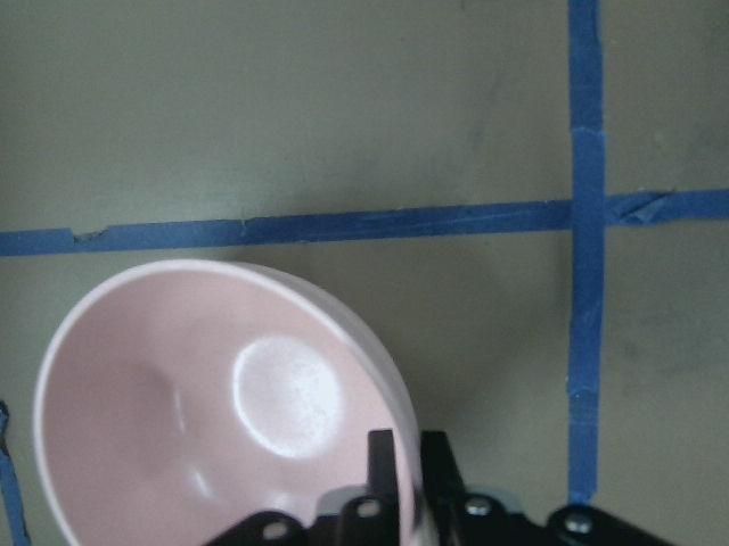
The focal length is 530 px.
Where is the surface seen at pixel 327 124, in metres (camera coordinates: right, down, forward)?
(-0.013, -0.052, 0.181)

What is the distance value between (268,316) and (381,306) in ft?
0.132

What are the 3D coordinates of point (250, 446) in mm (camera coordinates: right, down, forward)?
(-44, 65, 199)

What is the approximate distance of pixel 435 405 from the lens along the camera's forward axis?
195mm

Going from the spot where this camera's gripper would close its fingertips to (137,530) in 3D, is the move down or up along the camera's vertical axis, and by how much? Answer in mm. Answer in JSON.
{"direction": "down", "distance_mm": 27}

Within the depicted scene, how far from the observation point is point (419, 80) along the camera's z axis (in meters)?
0.173

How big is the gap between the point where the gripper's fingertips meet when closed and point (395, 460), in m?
0.022

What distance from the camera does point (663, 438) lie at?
0.183m

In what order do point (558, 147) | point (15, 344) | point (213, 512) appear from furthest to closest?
point (15, 344) > point (213, 512) > point (558, 147)

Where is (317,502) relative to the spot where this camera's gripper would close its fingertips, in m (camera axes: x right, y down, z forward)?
(-0.030, 0.025, 0.033)

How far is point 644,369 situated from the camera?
0.179 meters

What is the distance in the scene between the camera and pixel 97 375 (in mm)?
167

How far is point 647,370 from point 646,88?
0.092 metres

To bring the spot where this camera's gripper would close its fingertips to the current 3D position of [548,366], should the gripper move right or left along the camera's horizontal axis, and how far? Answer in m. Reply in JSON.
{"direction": "right", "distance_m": 0.052}

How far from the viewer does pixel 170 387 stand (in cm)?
19.1

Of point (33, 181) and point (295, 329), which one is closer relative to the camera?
point (295, 329)

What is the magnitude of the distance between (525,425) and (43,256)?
0.648 feet

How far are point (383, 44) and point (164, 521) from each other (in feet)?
0.580

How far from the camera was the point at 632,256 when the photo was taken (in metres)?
0.173

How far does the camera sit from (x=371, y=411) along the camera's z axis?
18.5 centimetres

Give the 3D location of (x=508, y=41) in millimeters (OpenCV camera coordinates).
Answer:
(45, -74, 167)

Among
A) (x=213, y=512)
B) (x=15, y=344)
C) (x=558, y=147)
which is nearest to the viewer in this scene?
(x=558, y=147)

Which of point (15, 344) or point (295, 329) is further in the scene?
point (15, 344)

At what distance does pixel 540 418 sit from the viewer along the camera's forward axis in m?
0.189

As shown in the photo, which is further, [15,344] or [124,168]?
[15,344]

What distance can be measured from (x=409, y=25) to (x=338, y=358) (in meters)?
0.113

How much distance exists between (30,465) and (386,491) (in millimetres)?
193
